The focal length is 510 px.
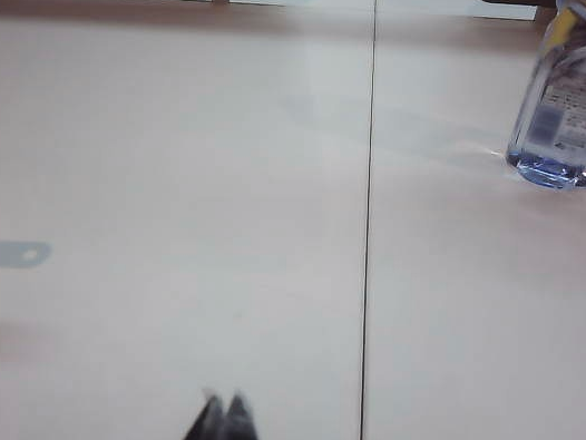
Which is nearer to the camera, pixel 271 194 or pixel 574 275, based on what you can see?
pixel 574 275

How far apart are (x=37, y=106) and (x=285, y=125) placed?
21.3cm

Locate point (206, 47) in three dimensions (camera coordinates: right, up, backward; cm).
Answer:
(-9.3, 18.6, -53.8)

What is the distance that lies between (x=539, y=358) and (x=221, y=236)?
17.8 cm

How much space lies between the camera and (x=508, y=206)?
0.336m

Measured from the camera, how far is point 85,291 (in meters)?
0.267

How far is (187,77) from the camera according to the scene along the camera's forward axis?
476 mm

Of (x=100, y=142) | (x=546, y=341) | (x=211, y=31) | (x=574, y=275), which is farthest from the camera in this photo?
(x=211, y=31)

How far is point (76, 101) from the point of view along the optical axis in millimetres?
432

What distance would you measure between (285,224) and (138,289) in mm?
96

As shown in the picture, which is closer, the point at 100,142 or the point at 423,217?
the point at 423,217

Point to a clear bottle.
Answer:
(575, 87)

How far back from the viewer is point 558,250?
306 millimetres

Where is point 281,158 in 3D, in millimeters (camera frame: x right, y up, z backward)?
(-9, 45, -373)

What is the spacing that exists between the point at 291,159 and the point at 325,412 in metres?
0.199

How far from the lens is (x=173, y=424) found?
0.697 feet

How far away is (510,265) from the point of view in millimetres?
294

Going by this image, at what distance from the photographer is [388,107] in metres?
0.441
